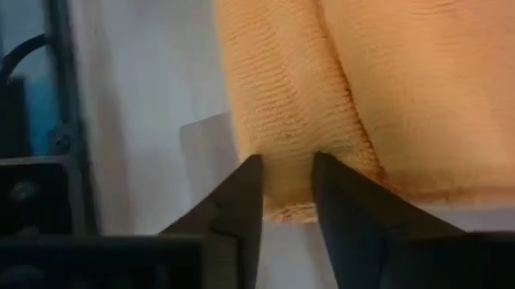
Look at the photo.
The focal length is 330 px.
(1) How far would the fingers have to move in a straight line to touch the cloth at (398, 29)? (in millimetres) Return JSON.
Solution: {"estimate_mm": 54}
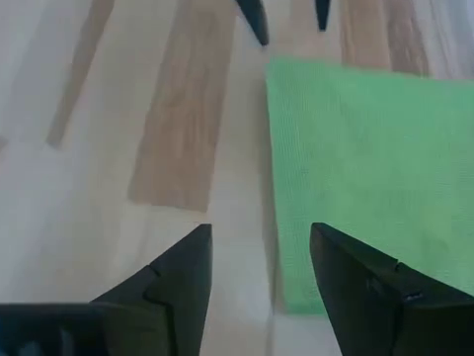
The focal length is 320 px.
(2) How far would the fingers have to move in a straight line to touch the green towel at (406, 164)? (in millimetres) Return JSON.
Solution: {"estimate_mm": 174}
